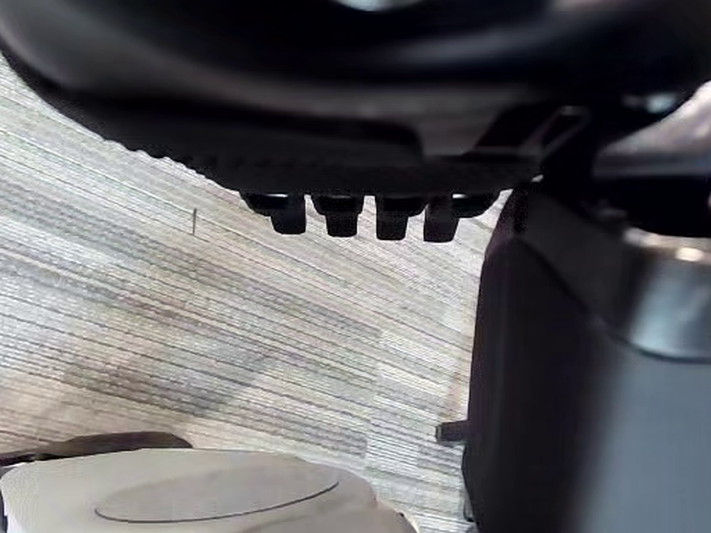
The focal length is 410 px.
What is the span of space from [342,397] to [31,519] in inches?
13.76

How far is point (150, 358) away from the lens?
15.06 inches

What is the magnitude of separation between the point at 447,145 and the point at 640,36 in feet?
0.073

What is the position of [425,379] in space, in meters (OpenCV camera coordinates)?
(0.091, 0.148, 0.532)

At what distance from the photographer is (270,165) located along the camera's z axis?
64 millimetres

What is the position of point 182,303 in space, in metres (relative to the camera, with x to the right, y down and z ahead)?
(-0.169, 0.036, 0.411)

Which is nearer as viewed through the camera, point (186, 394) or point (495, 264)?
point (495, 264)

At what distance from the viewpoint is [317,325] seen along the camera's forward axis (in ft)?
1.564

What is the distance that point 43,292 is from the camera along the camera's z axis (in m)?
0.359

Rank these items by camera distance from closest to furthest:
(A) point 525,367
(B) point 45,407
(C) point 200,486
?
(A) point 525,367 < (C) point 200,486 < (B) point 45,407

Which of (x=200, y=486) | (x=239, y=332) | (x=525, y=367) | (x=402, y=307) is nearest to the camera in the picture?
(x=525, y=367)

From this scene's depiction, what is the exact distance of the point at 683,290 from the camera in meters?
0.037

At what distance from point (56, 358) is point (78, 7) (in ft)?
1.281

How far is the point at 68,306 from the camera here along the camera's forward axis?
1.195 feet

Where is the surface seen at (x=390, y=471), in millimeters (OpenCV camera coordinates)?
(41, 235, 468)

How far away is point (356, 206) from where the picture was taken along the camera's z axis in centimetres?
10.6

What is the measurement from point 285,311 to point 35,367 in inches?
8.66

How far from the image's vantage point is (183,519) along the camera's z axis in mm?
115

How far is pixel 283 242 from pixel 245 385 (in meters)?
0.167

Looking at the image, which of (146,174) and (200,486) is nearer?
(200,486)

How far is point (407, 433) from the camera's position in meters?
0.494

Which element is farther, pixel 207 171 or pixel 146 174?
pixel 146 174

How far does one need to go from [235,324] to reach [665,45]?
0.428 meters
